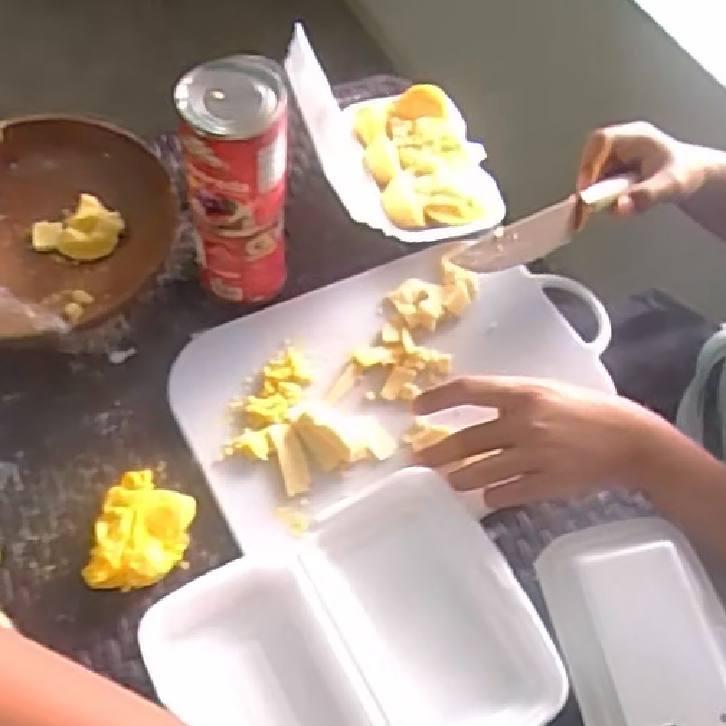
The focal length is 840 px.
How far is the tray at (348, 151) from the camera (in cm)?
76.2
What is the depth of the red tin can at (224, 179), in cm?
66.7
